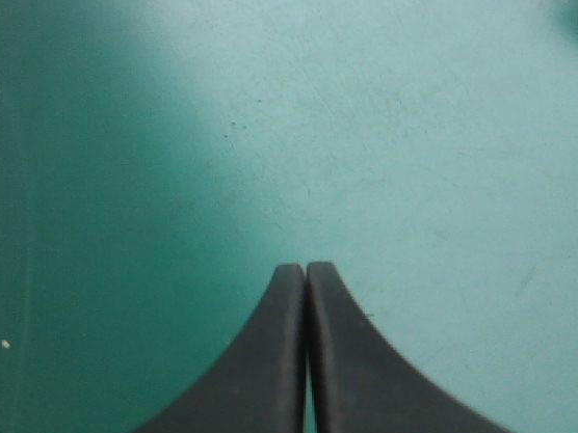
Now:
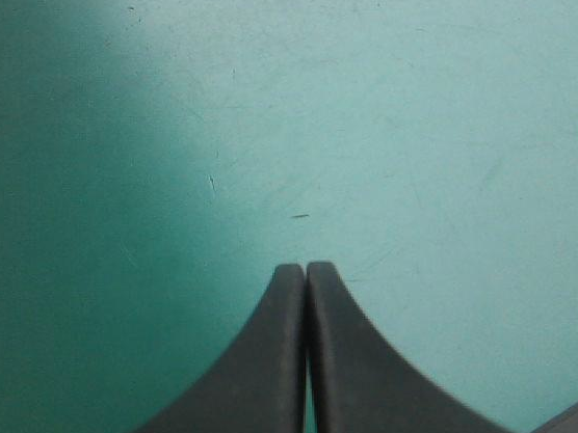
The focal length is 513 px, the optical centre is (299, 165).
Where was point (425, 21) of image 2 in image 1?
[465, 145]
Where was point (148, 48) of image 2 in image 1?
[239, 170]
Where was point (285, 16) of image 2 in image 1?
[348, 141]
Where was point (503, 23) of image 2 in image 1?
[532, 147]
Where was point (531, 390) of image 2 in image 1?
out of view
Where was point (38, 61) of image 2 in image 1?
[155, 182]
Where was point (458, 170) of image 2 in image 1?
[498, 278]
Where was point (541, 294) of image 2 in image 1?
[570, 388]
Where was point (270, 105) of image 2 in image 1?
[339, 218]
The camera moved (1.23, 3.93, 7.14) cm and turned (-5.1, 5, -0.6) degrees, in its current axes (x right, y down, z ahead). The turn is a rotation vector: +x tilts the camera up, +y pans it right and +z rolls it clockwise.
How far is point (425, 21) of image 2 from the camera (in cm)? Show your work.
Match in image 1: (465, 145)
Lens distortion: small
Corrected for the turn = (465, 145) rotated by (5.1, -5, 0.6) degrees = (418, 101)
Parallax in y = 101 - 21 = 80 px
Pixels from centre = 101 - 165 = -64 px
Depth = (focal length * move down - pixels from centre * move ahead) / parallax = (513 * 3.93 - (-64) * 7.14) / 80 = (2016.09 - (-456.96)) / 80 = 2473.05 / 80 = 30.9 cm
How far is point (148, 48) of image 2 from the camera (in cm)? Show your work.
Match in image 1: (239, 170)
Lens distortion: small
Corrected for the turn = (239, 170) rotated by (5.1, -5, 0.6) degrees = (193, 123)
Parallax in y = 123 - 48 = 75 px
Pixels from centre = 123 - 165 = -42 px
Depth = (focal length * move down - pixels from centre * move ahead) / parallax = (513 * 3.93 - (-42) * 7.14) / 75 = (2016.09 - (-299.88)) / 75 = 2315.97 / 75 = 30.9 cm
